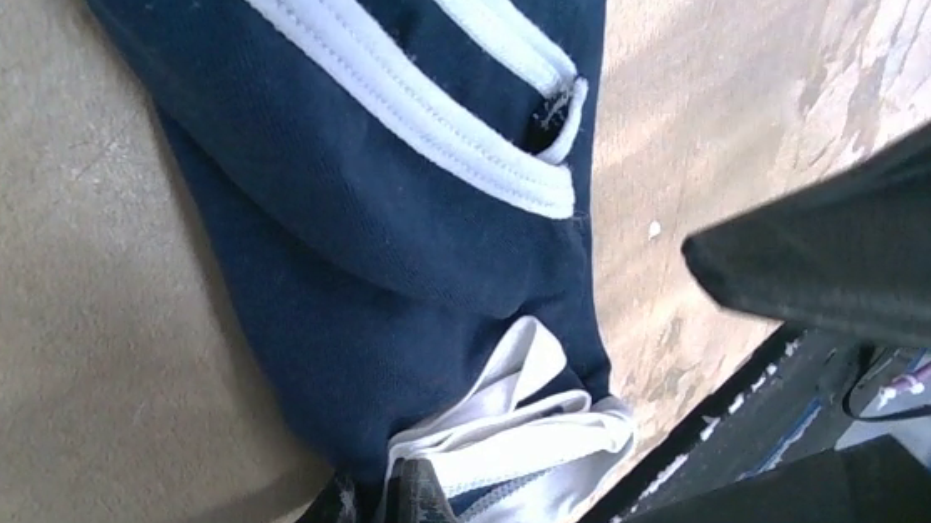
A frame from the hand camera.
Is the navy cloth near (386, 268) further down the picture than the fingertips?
No.
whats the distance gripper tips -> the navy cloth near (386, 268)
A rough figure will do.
The gap is 0.05 m.
